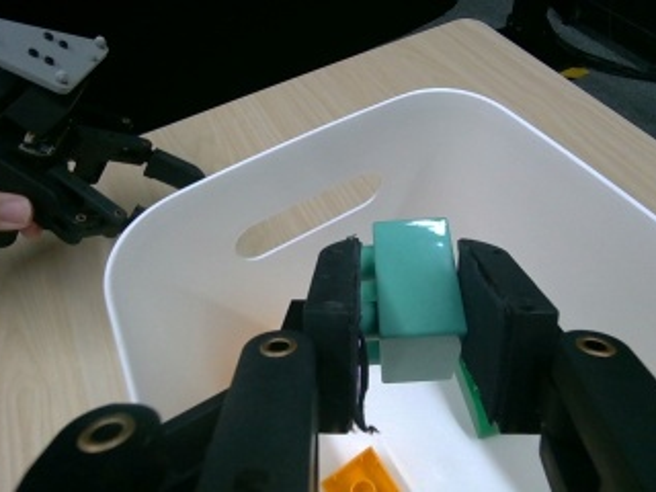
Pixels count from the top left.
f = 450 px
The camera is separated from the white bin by 9.2 in.
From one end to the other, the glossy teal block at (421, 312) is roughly 1.6 in.
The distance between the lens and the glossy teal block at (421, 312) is 3.7 in.
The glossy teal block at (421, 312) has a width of 0.7 in.
